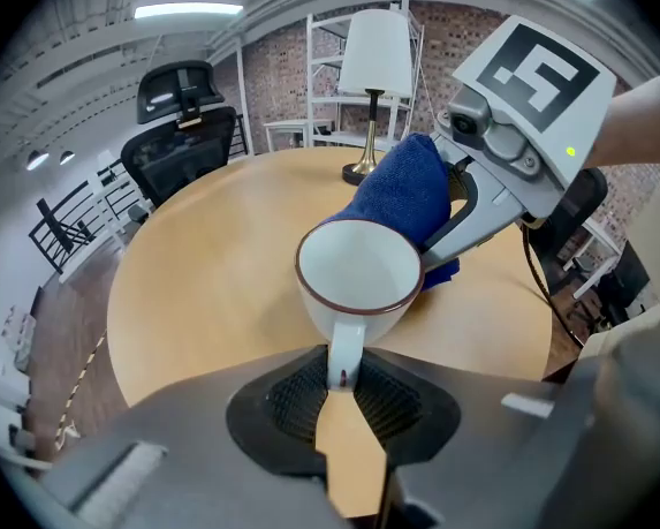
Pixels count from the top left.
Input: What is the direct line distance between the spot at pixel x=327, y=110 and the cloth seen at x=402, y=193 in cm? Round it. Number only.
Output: 271
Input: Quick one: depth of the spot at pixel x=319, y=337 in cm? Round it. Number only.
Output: 16
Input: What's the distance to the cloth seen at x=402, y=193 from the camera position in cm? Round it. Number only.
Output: 11
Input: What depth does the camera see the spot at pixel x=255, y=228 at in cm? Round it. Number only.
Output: 28
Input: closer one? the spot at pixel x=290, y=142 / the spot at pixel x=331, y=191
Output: spot at pixel x=331, y=191
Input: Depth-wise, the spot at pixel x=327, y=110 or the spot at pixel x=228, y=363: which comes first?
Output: spot at pixel x=228, y=363
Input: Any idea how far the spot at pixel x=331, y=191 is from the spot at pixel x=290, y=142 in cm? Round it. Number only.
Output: 293
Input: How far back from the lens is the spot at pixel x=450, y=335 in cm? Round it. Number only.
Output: 15
